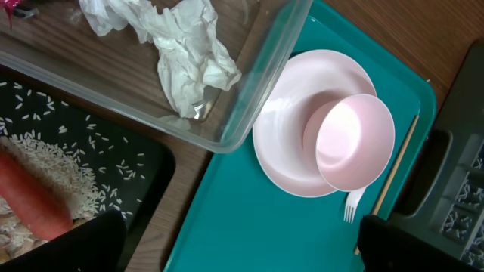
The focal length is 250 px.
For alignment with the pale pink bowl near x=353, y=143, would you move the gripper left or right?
right
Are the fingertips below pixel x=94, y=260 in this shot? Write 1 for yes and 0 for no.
0
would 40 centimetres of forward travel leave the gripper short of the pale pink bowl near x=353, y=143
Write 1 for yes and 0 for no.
0
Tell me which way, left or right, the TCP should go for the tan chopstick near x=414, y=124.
right
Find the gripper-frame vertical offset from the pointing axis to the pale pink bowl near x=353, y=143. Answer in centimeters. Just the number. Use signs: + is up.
-8.9
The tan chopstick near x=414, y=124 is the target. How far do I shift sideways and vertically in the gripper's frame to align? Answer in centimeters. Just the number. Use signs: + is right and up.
(27.2, -8.0)
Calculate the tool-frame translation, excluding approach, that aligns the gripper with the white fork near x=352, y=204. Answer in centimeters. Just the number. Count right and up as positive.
(16.3, -17.9)
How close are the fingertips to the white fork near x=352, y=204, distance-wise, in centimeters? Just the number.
32.2
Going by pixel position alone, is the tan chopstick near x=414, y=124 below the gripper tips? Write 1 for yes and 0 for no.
0
